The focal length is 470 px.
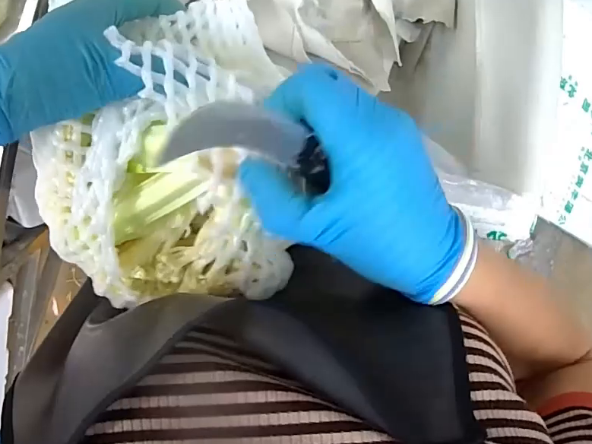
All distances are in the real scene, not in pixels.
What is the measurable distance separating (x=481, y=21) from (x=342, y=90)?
31.6cm

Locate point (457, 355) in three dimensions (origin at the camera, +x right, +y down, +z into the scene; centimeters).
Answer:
(8.3, 6.4, 21.7)

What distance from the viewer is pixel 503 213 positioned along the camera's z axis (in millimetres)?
398

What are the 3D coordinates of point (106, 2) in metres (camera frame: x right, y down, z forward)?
(-0.099, -0.125, 0.224)

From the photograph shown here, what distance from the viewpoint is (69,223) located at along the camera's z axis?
0.792 ft

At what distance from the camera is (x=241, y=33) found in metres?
0.283

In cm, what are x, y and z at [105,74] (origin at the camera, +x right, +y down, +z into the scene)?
(-9.1, -7.5, 21.0)

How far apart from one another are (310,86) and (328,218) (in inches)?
2.38

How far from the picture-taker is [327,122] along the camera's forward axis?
0.204 m

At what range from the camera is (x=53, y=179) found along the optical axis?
23.7 centimetres

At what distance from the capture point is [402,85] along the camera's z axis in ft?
2.143

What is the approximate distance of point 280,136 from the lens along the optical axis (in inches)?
7.91

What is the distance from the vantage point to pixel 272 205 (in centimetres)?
22.3

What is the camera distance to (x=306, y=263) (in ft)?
1.061
